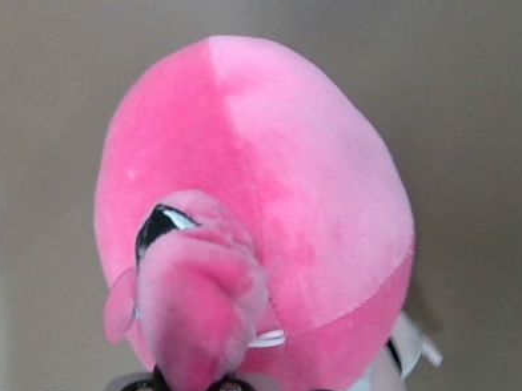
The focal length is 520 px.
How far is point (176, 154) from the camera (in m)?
0.17
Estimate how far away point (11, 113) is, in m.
0.57
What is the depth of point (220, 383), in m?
0.12
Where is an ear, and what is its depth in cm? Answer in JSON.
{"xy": [119, 313], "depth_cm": 14.9}
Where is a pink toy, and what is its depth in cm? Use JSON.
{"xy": [255, 225], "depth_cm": 15.9}
